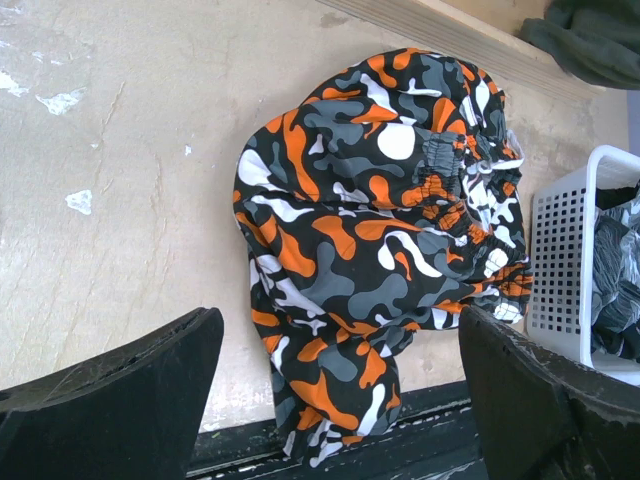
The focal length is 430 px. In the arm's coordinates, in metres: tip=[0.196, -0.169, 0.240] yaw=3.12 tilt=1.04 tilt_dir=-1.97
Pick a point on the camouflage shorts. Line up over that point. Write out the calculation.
Camouflage shorts: at (377, 205)
Spot straight below the gripper: (196, 298)
Gap right in the picture ≈ 0.124 m
Gap up in the picture ≈ 0.076 m
Picture right, in the arm's axes = (cos(yaw), sin(yaw)) = (cos(3.12), sin(3.12)) = (-1.000, 0.022)
Picture up, in the arm's axes = (-sin(yaw), cos(yaw)) = (-0.022, -1.000)
Move = gap right × picture right + gap up × picture up = 0.124 × (-1.000, 0.022) + 0.076 × (-0.022, -1.000) = (-0.126, -0.073) m
Target = tip + move = (0.196, -0.169) + (-0.126, -0.073) = (0.070, -0.242) m
Distance to move = √((-0.126)² + (-0.073)²) = 0.146 m
Lined up before the move (within 0.02 m)? 0.146 ≥ 0.02, so no
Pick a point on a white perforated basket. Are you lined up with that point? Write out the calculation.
White perforated basket: at (562, 225)
Spot straight below the gripper: (196, 298)
Gap right in the picture ≈ 0.390 m
Gap up in the picture ≈ 0.080 m
Picture right, in the arm's axes = (cos(yaw), sin(yaw)) = (cos(3.12), sin(3.12)) = (-1.000, 0.022)
Picture up, in the arm's axes = (-sin(yaw), cos(yaw)) = (-0.022, -1.000)
Move = gap right × picture right + gap up × picture up = 0.390 × (-1.000, 0.022) + 0.080 × (-0.022, -1.000) = (-0.392, -0.071) m
Target = tip + move = (0.196, -0.169) + (-0.392, -0.071) = (-0.196, -0.240) m
Distance to move = √((-0.392)² + (-0.071)²) = 0.398 m
Lined up (within 0.02 m)? 0.398 ≥ 0.02, so no
